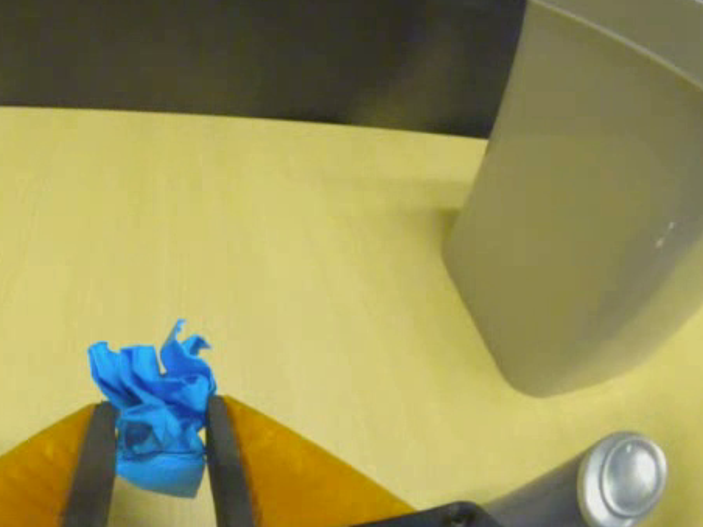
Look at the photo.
Operator: Work out how far the crumpled paper is from the camera's viewpoint. Answer in inches. If something is missing from the image, reply "none".
Robot: 5.9 inches.
Operator: Has the point at (10, 476) got more than 7 inches of space between it and the camera?
Robot: No.
Operator: Range to the point at (179, 272) in inches?
Robot: 15.0 inches.
